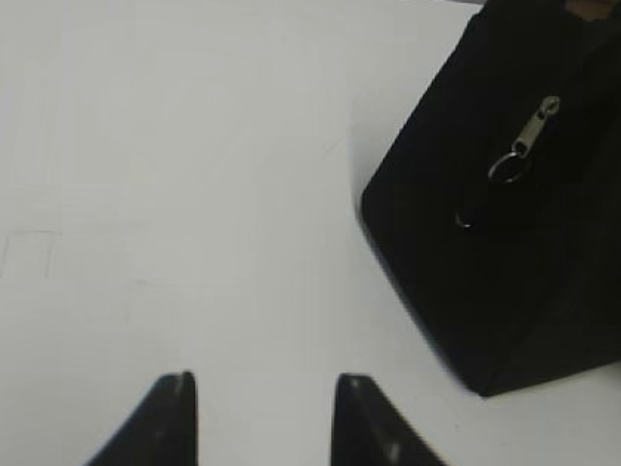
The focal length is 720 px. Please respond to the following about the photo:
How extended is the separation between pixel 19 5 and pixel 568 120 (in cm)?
42.4

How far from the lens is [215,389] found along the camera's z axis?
363 millimetres

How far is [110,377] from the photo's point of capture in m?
0.354

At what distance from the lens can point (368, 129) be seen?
0.535 m

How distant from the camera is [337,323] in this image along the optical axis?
0.409 m

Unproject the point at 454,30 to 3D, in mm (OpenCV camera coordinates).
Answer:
(125, -177, 648)

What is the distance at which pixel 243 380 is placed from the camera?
14.56 inches

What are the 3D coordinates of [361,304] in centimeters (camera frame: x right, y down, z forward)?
(2.9, 4.1, 42.2)

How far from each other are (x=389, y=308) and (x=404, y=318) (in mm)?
10

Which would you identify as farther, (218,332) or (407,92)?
(407,92)

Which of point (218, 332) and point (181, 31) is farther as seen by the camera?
point (181, 31)

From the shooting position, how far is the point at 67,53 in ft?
1.700

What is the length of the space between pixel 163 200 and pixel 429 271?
165mm

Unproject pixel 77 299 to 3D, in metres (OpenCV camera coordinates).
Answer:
(-0.124, 0.036, 0.380)

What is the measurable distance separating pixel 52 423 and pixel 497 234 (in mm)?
230

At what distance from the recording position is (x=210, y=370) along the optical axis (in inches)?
14.57

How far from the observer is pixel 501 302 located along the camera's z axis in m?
0.366

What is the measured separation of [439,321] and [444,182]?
0.254 feet

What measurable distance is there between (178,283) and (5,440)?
0.401 ft

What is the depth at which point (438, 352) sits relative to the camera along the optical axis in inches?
16.20
